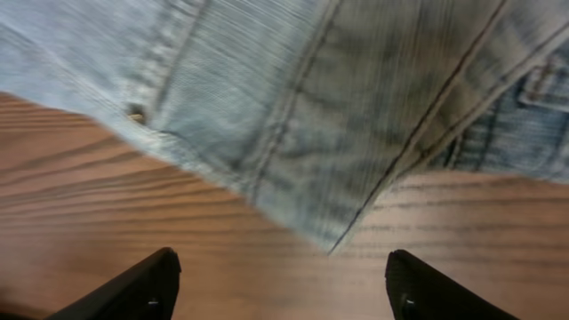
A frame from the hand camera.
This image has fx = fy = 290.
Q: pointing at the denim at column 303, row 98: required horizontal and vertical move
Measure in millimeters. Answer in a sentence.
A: The horizontal and vertical correction to target the denim at column 303, row 98 is 9 mm right and 45 mm up.
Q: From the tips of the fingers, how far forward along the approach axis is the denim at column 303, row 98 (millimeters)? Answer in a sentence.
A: Looking down the gripper's axis, the fingertips are behind the denim at column 303, row 98 by 46 mm.
